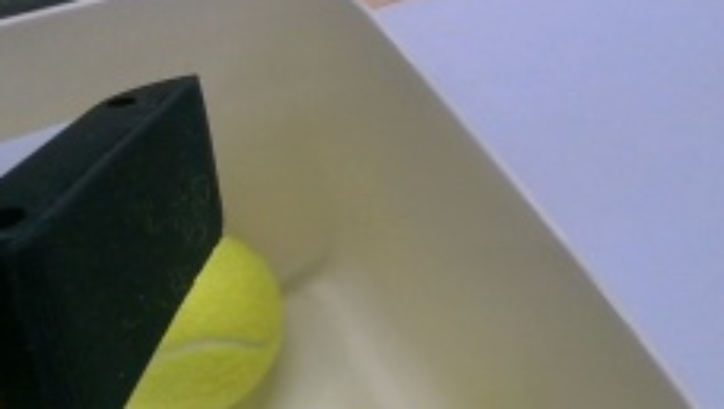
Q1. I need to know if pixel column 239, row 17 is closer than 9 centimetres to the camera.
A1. nope

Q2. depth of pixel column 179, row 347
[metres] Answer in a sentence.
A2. Looking through the camera, pixel column 179, row 347 is about 0.229 metres away.

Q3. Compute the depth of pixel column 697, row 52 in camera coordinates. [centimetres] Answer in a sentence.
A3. From the lens, pixel column 697, row 52 is about 39.1 centimetres away.

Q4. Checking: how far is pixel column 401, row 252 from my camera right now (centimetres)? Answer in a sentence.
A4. The z-distance from the camera to pixel column 401, row 252 is 23.8 centimetres.

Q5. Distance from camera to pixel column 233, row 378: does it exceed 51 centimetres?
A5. nope

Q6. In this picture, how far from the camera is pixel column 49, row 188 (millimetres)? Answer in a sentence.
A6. From the viewpoint of this photo, pixel column 49, row 188 is 72 millimetres away.

